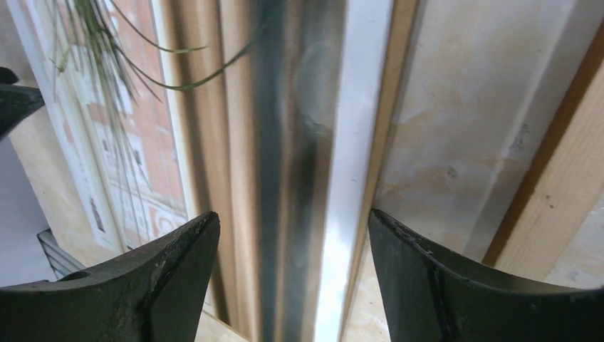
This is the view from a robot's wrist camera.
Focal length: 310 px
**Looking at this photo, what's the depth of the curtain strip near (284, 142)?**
15.6 centimetres

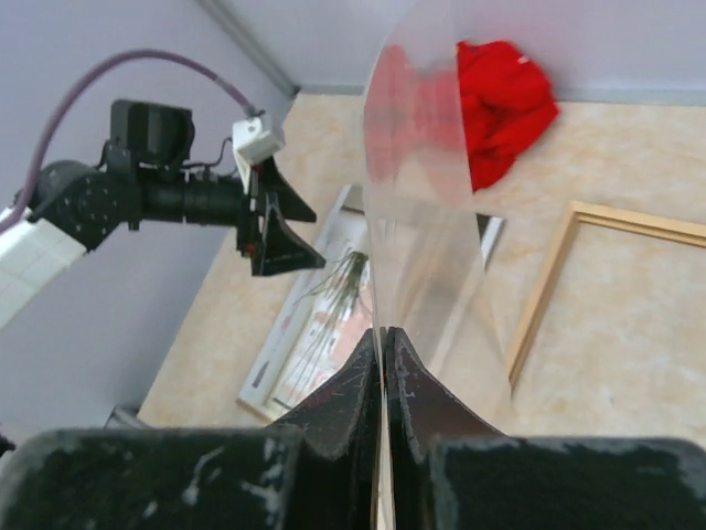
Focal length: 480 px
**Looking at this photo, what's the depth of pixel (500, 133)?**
66.6 centimetres

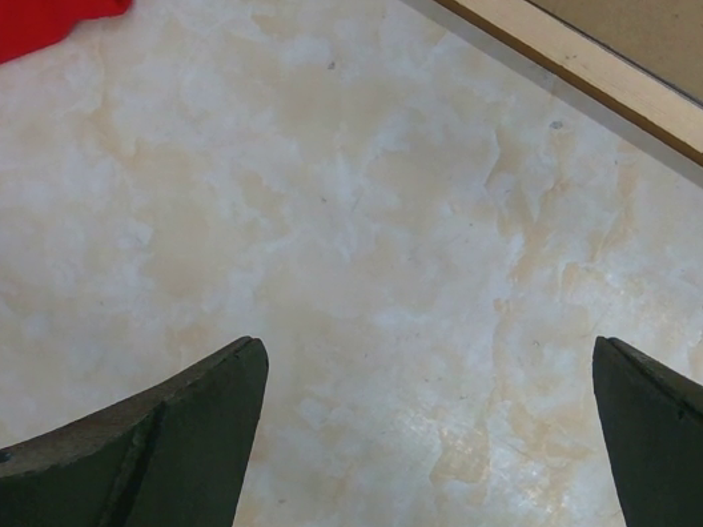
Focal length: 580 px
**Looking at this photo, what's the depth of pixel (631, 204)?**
24.8 centimetres

